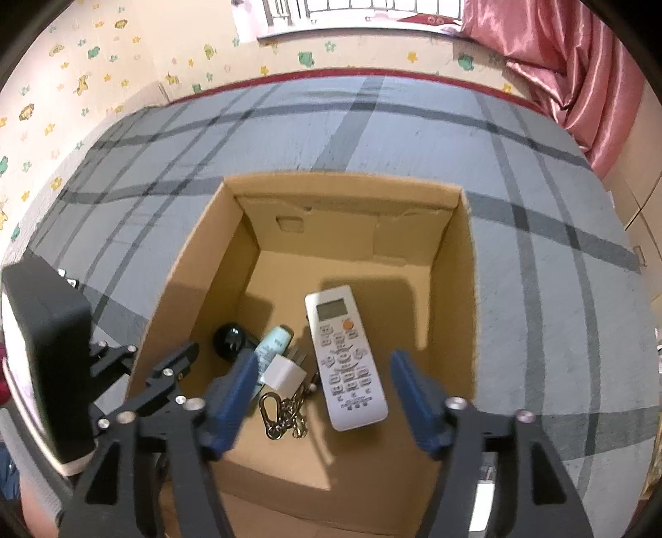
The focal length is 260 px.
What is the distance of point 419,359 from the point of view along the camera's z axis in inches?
8.78

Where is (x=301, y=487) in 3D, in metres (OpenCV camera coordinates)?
(-0.023, 0.182, 0.178)

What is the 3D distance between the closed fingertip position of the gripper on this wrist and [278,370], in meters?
0.099

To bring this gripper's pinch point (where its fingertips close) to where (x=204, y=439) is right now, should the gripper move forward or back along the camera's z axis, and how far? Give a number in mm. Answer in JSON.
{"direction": "back", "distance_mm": 68}

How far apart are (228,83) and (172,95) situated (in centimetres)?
45.0

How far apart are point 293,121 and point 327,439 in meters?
0.584

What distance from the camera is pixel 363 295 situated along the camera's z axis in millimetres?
263

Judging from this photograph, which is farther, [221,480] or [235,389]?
[221,480]

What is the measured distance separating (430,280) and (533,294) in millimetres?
139

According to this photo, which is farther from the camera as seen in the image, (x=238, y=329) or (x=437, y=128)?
(x=437, y=128)

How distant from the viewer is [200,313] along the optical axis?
0.663 ft

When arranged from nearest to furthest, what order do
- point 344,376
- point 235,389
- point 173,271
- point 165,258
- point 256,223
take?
point 235,389 < point 173,271 < point 344,376 < point 256,223 < point 165,258

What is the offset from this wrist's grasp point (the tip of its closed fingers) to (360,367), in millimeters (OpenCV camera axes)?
(27, 30, 76)

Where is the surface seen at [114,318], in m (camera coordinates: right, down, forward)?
(-0.332, 0.048, 0.294)

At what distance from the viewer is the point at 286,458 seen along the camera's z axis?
0.193m

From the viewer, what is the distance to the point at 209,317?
0.217 meters

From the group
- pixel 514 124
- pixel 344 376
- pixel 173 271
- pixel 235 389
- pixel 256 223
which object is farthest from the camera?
pixel 514 124

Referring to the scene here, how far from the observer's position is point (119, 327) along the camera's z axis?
0.285 meters

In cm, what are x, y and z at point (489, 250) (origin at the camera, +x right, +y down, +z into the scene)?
(20.2, -4.6, 26.8)

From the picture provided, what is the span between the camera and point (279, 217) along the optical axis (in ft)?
0.829

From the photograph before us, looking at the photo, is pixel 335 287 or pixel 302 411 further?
pixel 335 287

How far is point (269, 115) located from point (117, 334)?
0.574 m

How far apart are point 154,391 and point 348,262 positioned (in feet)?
0.750

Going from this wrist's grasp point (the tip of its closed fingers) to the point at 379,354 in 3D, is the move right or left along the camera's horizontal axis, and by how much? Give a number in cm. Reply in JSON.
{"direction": "right", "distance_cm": 4.9}

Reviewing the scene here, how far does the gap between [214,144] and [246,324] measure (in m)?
0.482

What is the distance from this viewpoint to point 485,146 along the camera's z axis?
0.374 metres

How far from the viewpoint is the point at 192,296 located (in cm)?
18.9
